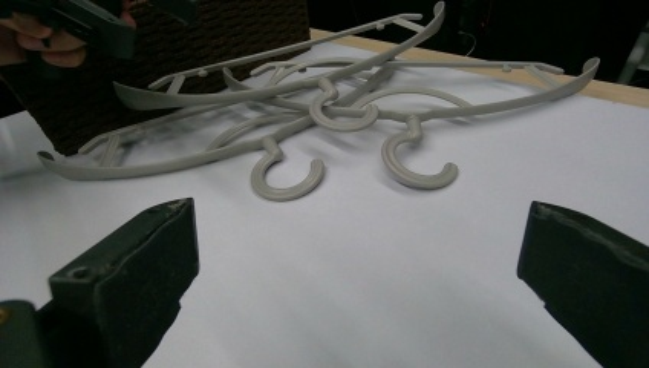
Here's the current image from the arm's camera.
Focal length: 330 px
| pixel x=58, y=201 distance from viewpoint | 31.2 centimeters |
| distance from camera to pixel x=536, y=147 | 28.5 centimeters |
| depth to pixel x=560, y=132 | 29.7 centimeters |
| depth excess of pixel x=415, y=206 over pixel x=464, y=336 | 7.5 centimeters |
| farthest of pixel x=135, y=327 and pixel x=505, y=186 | Pixel x=505, y=186 |
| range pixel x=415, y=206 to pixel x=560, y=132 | 16.4 centimeters |
